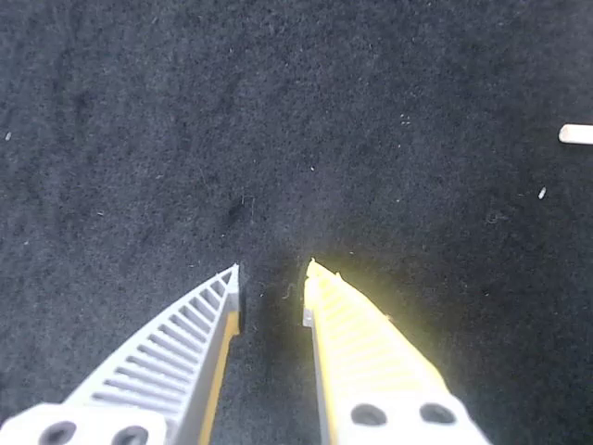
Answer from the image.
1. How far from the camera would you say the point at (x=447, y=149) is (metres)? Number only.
0.139
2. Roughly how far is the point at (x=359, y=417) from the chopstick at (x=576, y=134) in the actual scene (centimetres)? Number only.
12.1
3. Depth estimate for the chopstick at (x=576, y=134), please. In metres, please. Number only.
0.139
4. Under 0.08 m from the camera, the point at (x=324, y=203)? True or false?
False
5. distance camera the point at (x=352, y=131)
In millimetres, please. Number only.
140
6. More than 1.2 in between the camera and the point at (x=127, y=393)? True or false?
True
